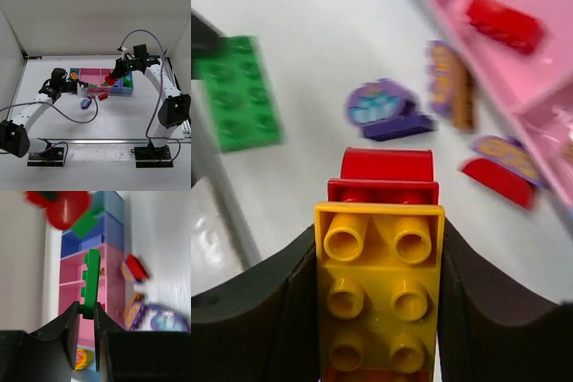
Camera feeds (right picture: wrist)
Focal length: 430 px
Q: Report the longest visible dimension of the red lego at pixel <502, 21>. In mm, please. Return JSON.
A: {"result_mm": 69}
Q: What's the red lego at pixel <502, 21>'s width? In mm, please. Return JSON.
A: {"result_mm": 30}
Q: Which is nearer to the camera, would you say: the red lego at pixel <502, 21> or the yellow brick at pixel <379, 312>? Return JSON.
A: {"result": "yellow brick"}
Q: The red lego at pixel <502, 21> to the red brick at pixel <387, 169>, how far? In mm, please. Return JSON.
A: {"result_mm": 244}
